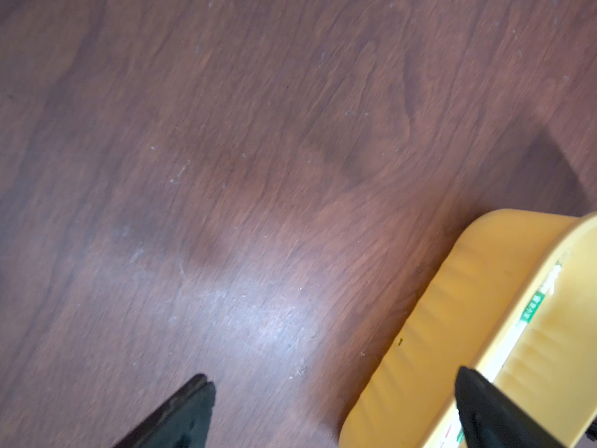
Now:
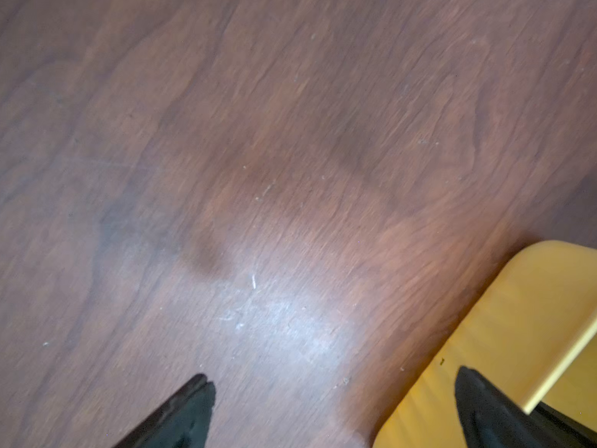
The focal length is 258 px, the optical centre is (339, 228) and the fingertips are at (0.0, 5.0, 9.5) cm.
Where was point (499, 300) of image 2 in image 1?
[453, 275]
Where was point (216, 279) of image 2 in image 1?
[136, 270]
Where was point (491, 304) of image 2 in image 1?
[446, 280]
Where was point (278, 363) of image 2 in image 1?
[222, 356]
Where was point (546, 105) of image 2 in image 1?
[480, 69]
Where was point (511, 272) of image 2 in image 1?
[465, 245]
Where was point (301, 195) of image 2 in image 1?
[222, 176]
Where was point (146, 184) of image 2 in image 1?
[41, 171]
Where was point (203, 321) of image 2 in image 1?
[129, 315]
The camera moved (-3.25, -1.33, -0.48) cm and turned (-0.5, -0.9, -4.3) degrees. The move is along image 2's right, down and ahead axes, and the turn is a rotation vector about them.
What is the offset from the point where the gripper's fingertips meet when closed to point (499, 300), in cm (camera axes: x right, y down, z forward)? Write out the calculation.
In image 1: (453, 275)
Lens distortion: small
Without the rotation = (453, 275) rotated by (0.5, 0.9, 4.3) degrees = (454, 282)
Disparity in x = 454 − 499 = -45 px
Pixels from centre = 454 − 339 = 115 px
Depth = (focal length × move right − pixels from centre × move ahead) / disparity = (258 × (-3.25) − 115 × (-0.48)) / (-45) = (-838.5 − (-55.2)) / (-45) = -783.3 / (-45) = 17.4 cm
Right of the camera ≈ 10.8 cm
Down from the camera ≈ 4.5 cm
From the fingertips = (right, down, depth) − fingertips = (10.8, 4.5, 17.4) − (0.0, 5.0, 9.5) = (10.8, -0.5, 7.9) cm
Between the fingers? no
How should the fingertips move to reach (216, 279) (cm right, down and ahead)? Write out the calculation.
In image 1: (136, 270)
Lens distortion: small
Without the rotation = (136, 270) rotated by (0.5, 0.9, 4.3) degrees = (140, 252)
Disparity in x = 140 − 216 = -76 px
Pixels from centre = 140 − 339 = -199 px
Depth = (focal length × move right − pixels from centre × move ahead) / disparity = (258 × (-3.25) − (-199) × (-0.48)) / (-76) = (-838.5 − 95.52) / (-76) = -934.02 / (-76) = 12.3 cm
Right of the camera = (x − centre x) × depth / focal length = (216 − 339) × 12.3 / 258 = -5.9 cm
Down from the camera = (y − centre y) × depth / focal length = (279 − 228) × 12.3 / 258 = 2.4 cm
From the fingertips = (right, down, depth) − fingertips = (-5.9, 2.4, 12.3) − (0.0, 5.0, 9.5) = (-5.9, -2.6, 2.8) cm
Between the fingers? no
